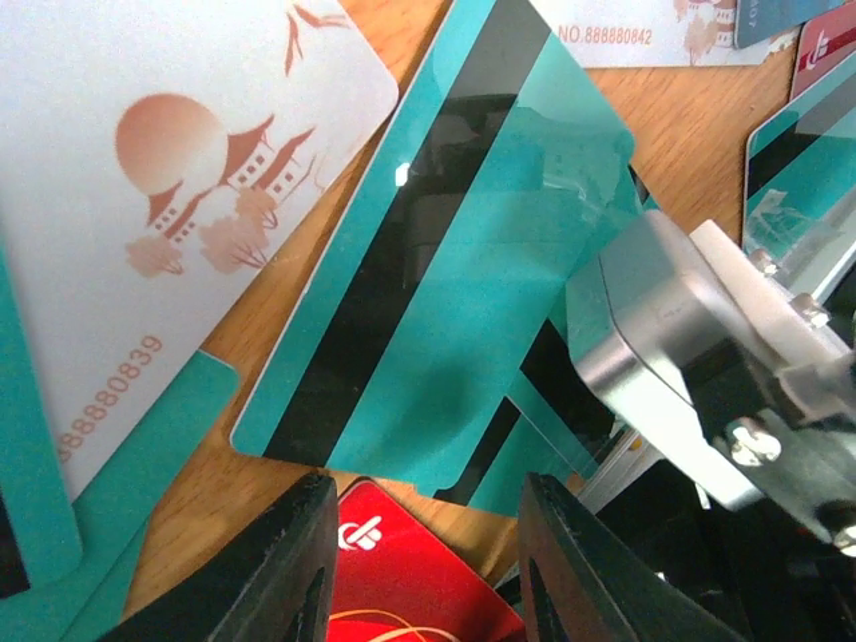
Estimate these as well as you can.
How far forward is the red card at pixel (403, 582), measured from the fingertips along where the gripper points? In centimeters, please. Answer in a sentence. Along the gripper's pointing direction, the red card at pixel (403, 582) lies ahead of the fingertips by 0.9 cm.
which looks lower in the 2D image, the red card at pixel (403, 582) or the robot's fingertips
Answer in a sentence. In the 2D image, the red card at pixel (403, 582) appears lower than the robot's fingertips.
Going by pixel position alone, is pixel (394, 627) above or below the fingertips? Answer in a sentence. In the image, pixel (394, 627) is below the fingertips.
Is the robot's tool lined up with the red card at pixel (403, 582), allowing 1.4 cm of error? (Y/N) N.
